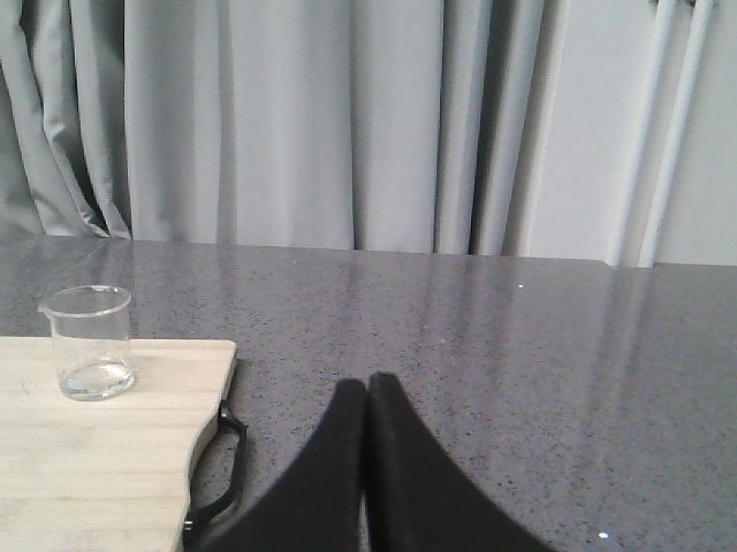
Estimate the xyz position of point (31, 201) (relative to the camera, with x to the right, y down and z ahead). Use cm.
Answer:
(-44.3, -8.0, 73.9)

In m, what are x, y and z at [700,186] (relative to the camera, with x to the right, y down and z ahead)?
(0.442, -0.104, 0.767)

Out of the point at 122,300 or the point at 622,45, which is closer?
the point at 122,300

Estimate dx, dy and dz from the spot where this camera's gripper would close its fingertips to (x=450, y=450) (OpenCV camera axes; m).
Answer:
(0.049, 0.087, 0.244)

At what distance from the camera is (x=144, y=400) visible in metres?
0.364

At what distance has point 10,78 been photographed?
2.183 ft

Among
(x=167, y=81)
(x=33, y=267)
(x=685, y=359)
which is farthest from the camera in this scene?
(x=167, y=81)

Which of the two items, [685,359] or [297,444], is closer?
[297,444]

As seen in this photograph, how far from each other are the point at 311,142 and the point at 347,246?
0.147 metres

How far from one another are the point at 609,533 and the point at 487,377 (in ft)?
0.536

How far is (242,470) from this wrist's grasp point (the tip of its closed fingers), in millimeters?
239

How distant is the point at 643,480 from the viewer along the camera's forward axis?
0.346 m

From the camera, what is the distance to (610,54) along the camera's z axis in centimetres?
71.6

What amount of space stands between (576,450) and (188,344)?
0.949 feet

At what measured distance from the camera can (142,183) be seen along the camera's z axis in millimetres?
723

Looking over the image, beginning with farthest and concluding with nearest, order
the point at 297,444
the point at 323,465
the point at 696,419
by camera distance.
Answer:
1. the point at 696,419
2. the point at 297,444
3. the point at 323,465

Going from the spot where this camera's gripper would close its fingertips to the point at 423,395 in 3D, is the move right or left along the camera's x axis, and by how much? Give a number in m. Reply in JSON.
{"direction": "right", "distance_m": 0.037}

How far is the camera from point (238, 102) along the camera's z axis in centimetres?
74.4

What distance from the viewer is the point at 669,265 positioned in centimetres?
78.6

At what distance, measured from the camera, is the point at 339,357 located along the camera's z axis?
472 mm

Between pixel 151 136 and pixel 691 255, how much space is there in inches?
29.26

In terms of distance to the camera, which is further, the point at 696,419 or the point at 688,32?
the point at 688,32

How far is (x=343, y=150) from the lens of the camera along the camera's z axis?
2.425 feet

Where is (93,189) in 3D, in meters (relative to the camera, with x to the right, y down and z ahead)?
(-0.354, -0.095, 0.721)

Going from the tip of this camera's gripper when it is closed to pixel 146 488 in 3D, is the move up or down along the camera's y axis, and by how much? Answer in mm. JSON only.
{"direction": "down", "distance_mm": 82}

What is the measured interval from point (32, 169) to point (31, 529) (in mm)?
582

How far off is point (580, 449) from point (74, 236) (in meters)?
0.663
